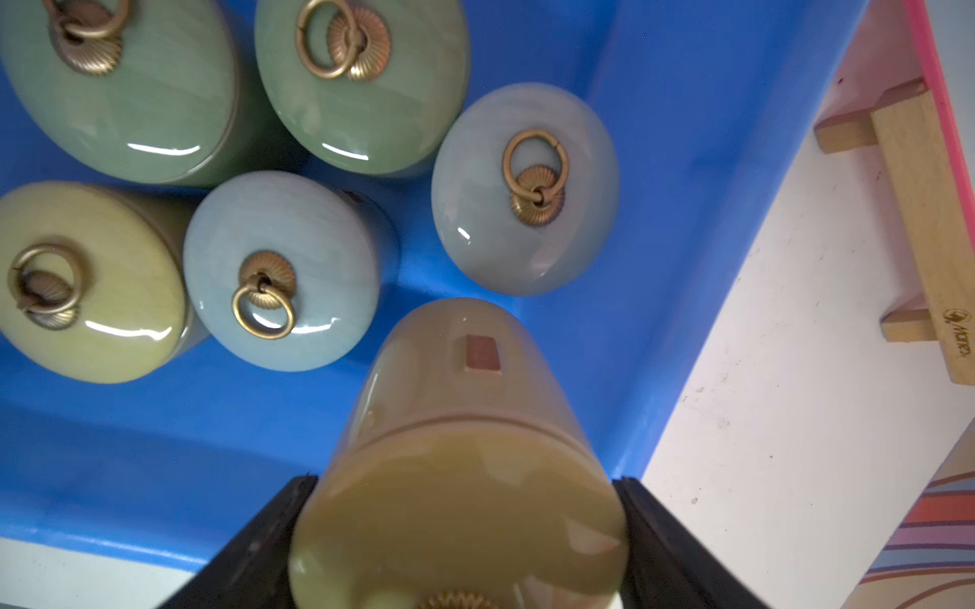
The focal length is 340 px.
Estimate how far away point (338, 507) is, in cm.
6.8
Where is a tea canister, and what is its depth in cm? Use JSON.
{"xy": [526, 170], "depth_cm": 12.9}
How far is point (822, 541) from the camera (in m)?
0.325
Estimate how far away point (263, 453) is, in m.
0.164
